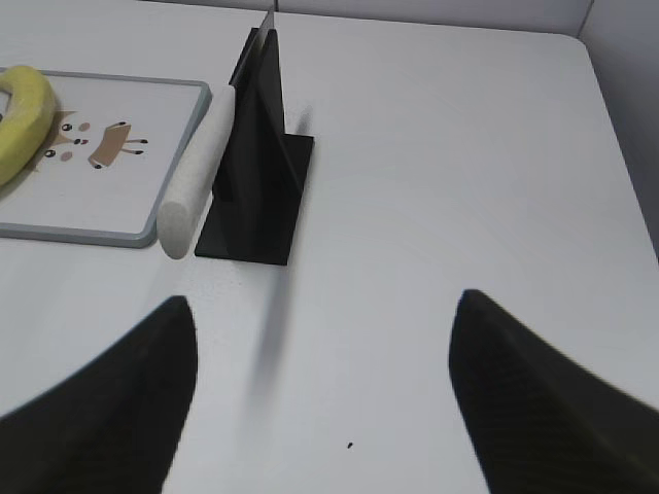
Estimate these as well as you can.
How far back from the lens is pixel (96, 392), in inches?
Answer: ~3.1in
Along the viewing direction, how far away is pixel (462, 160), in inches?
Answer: ~19.7in
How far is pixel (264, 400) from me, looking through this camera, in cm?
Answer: ~35.0cm
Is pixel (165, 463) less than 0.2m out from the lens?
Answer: yes
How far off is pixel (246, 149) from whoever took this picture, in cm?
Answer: ~36.7cm
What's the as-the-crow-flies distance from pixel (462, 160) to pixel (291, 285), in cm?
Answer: ~21.8cm
